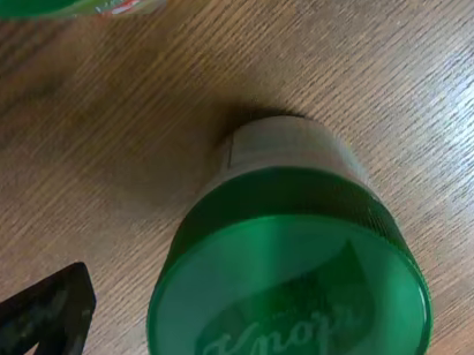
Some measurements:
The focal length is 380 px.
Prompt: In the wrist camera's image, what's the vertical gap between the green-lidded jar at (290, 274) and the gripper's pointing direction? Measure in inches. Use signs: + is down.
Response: -0.5

